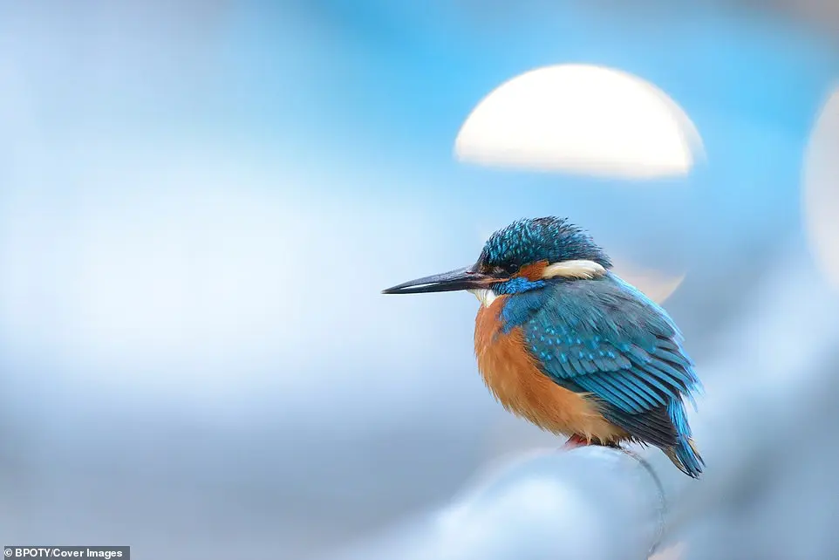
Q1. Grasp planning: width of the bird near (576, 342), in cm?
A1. 6

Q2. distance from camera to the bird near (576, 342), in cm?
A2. 37

